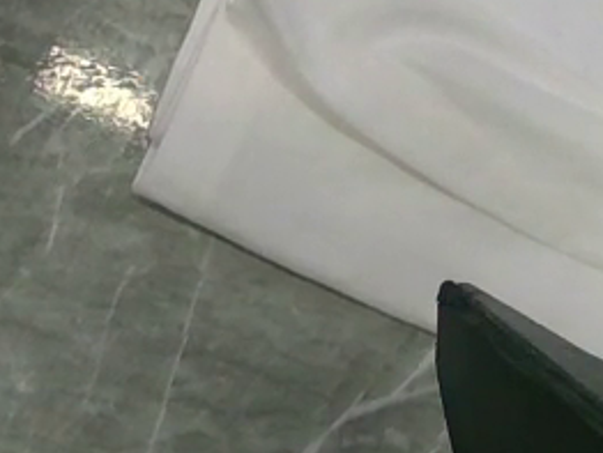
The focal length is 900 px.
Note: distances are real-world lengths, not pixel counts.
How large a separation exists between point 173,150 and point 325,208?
0.165ft

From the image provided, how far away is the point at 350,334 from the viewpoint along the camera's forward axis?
28.5 cm

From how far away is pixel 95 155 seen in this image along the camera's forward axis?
265 mm

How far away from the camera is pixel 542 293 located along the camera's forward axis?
29.6 centimetres

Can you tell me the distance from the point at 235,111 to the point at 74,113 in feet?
0.159

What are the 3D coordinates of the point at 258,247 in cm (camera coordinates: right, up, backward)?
(-1.4, -0.6, -27.6)

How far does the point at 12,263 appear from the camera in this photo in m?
0.260

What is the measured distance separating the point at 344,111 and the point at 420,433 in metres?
0.104

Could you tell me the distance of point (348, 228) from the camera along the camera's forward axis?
283 mm

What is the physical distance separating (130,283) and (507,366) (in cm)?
17.0

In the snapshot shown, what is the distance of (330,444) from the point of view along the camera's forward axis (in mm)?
284

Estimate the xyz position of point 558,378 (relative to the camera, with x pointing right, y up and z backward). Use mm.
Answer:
(28, -17, -103)

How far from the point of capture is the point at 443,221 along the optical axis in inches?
11.39

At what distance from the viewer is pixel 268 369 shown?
27.9cm

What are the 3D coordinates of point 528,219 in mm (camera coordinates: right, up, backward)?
(71, 2, -295)

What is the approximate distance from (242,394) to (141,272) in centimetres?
4.9

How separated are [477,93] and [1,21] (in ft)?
0.488

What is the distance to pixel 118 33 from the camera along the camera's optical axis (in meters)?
0.265
